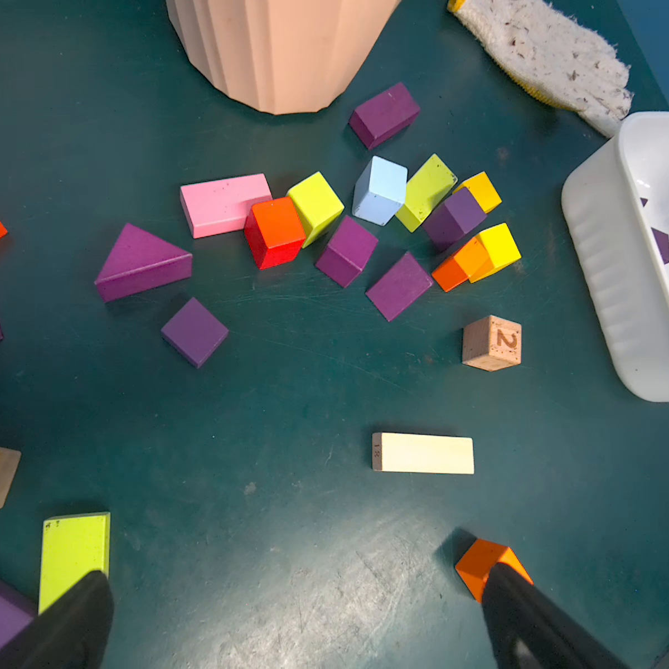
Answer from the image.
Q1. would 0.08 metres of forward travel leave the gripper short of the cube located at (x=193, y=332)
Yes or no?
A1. Yes.

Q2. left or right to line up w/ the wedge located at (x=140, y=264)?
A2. left

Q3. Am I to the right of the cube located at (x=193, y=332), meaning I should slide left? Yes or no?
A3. Yes.

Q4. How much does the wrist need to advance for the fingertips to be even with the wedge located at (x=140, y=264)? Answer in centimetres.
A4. 15.5

